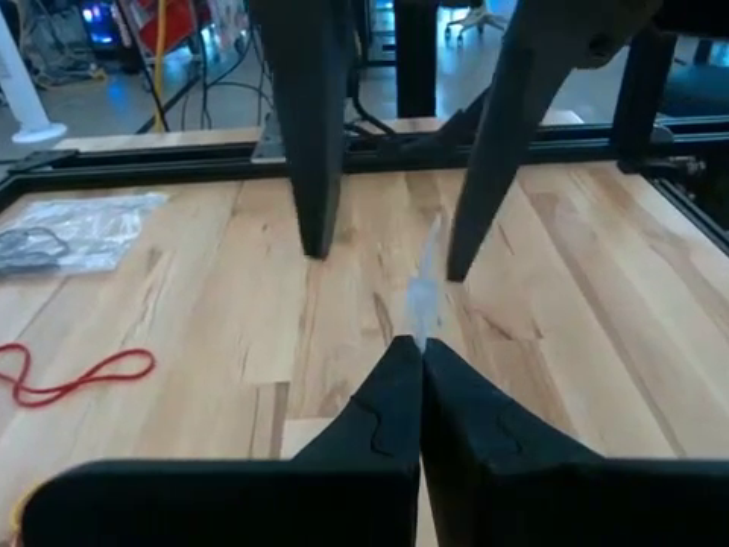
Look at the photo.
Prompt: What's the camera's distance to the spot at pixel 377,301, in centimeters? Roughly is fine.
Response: ~39 centimeters

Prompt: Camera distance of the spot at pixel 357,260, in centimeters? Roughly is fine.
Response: ~44 centimeters

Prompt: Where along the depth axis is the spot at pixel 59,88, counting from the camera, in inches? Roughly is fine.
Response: ~158 inches

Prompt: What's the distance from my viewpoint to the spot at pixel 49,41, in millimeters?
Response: ~4372 millimeters

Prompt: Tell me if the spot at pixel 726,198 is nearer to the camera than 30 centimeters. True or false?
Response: false

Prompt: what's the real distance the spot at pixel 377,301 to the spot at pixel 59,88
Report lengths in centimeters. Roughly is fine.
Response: ~465 centimeters

